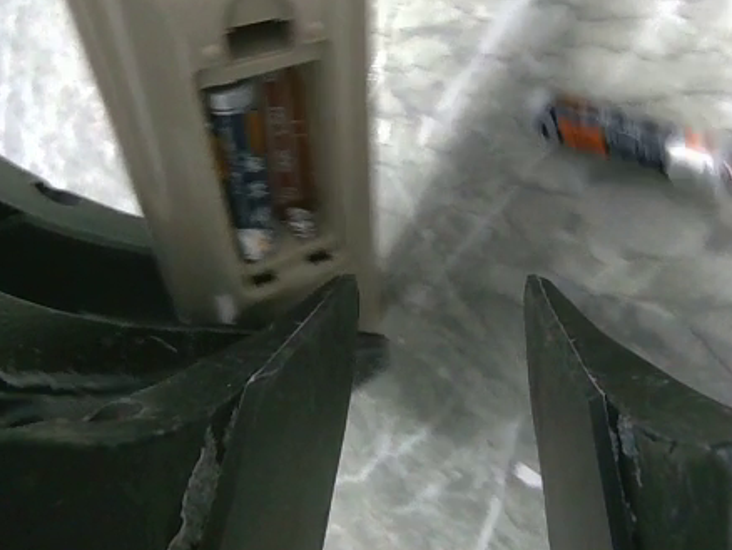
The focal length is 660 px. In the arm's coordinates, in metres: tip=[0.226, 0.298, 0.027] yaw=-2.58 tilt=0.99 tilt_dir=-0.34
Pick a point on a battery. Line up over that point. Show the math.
Battery: at (234, 117)
Going straight down, the gripper lands at: (491, 277)
Offset right in the picture ≈ -0.002 m
Offset up in the picture ≈ 0.039 m
Picture right, in the arm's axes = (cos(yaw), sin(yaw)) = (cos(-2.58), sin(-2.58)) = (-0.846, -0.533)
Picture up, in the arm's axes = (-sin(yaw), cos(yaw)) = (0.533, -0.846)
Move = offset right × picture right + offset up × picture up = -0.002 × (-0.846, -0.533) + 0.039 × (0.533, -0.846) = (0.022, -0.032) m
New position = tip + move = (0.226, 0.298) + (0.022, -0.032) = (0.248, 0.266) m
Length of the move = √(0.022² + (-0.032)²) = 0.039 m
Lined up already (within 0.02 m)? 0.039 ≥ 0.02, so no
